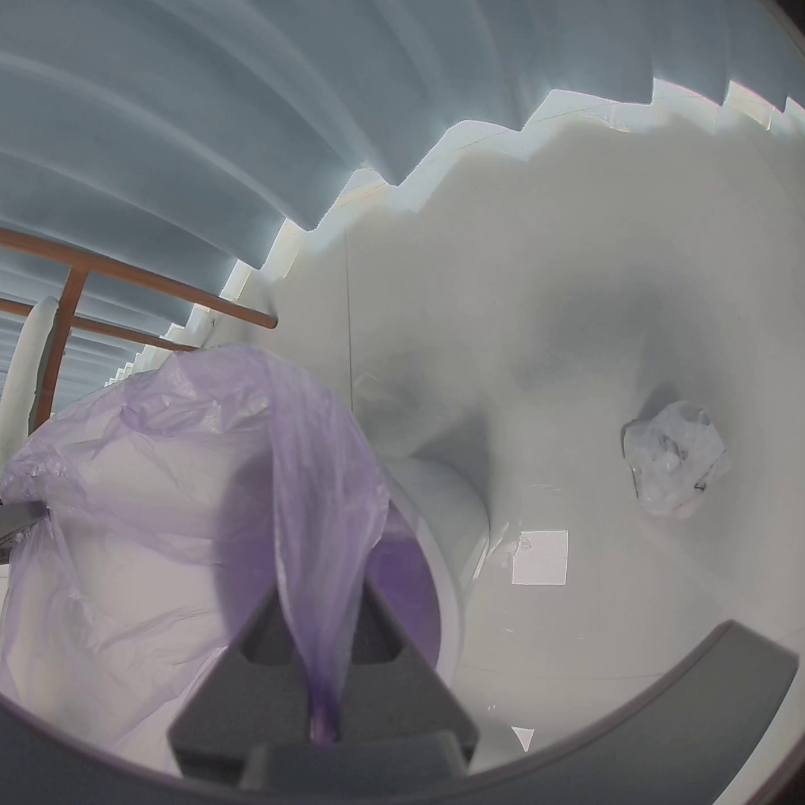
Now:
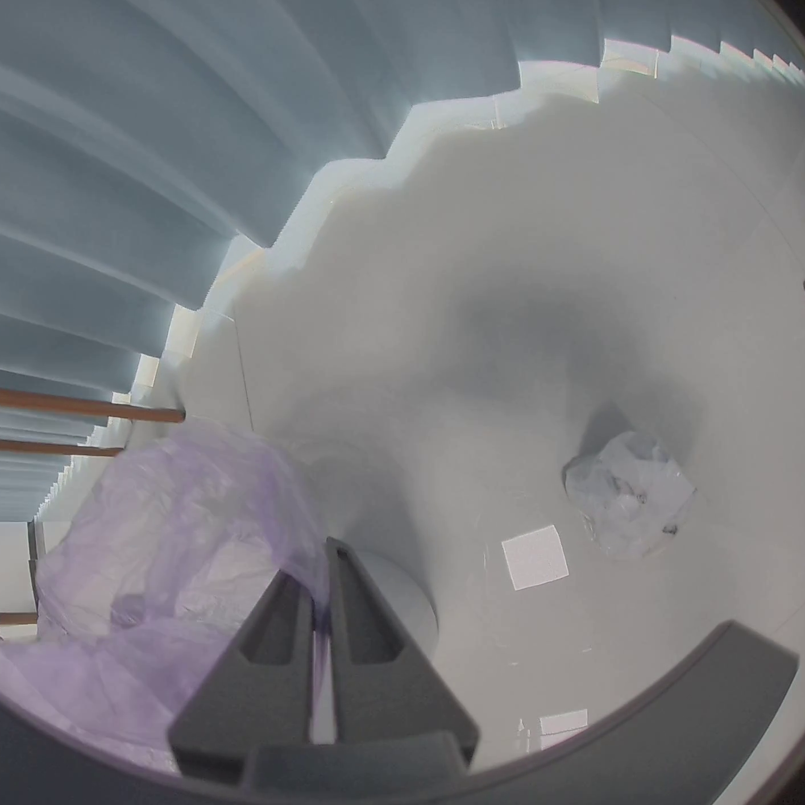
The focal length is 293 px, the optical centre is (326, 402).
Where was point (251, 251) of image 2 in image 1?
[370, 184]
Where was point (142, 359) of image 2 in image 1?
[237, 268]
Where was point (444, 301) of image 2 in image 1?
[553, 266]
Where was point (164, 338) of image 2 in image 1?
[266, 252]
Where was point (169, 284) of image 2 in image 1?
[290, 198]
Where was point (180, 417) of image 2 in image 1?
[273, 326]
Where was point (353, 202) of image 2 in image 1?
[481, 161]
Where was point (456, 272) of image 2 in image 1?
[567, 245]
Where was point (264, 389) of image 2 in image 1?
[369, 309]
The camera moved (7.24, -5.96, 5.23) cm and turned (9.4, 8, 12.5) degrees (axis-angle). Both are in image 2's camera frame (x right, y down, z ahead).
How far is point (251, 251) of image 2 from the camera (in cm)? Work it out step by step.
Match in image 1: (370, 184)
Lens distortion: too large to triangulate
Depth by eye ≈ 52.7 cm
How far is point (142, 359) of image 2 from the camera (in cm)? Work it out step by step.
Match in image 1: (237, 268)
Lens distortion: too large to triangulate
Depth by eye ≈ 71.1 cm
